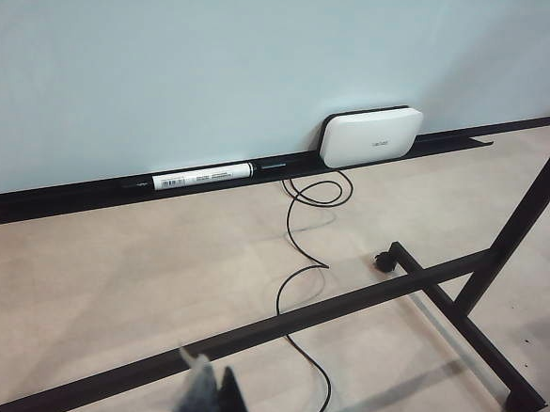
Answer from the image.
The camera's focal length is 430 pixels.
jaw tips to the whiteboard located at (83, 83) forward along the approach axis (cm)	29.4
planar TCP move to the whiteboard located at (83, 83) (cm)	left by 13.7 / up by 0.1
